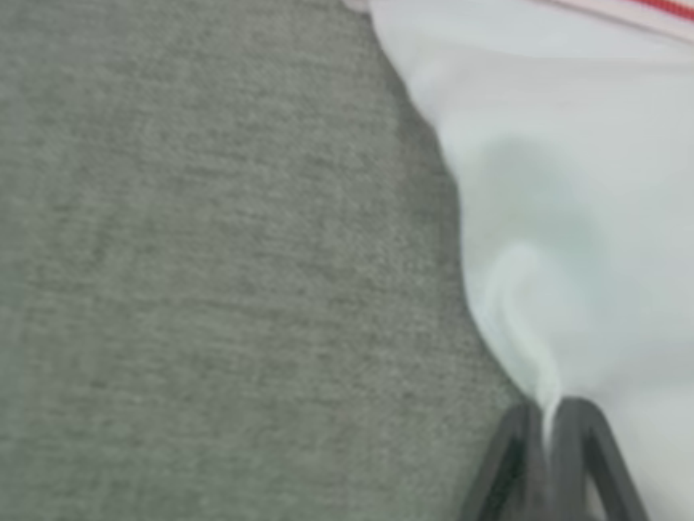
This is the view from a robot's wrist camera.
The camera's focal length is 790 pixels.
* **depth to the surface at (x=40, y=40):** 5.2 inches
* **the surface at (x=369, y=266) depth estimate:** 4.4 inches
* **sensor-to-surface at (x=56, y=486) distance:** 3.8 inches
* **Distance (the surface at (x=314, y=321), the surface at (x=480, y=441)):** 1.1 inches
